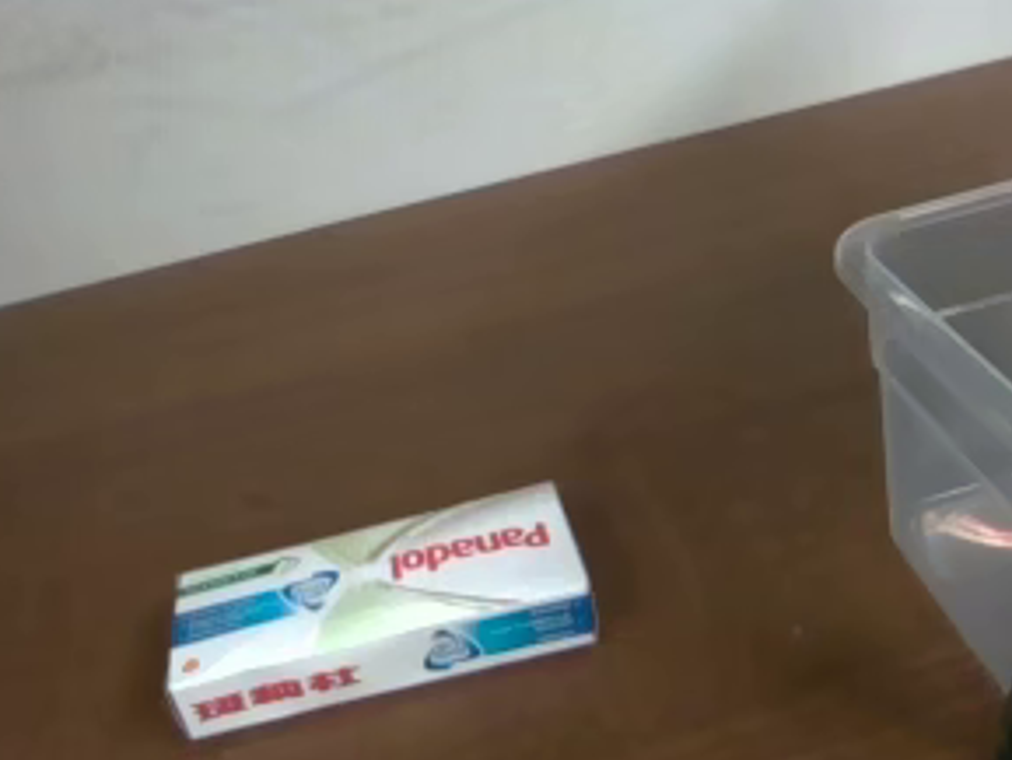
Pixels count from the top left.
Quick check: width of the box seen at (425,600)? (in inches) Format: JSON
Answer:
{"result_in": 1.9}
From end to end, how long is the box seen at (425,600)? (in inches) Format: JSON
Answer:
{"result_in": 4.8}
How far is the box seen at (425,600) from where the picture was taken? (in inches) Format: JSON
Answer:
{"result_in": 12.8}
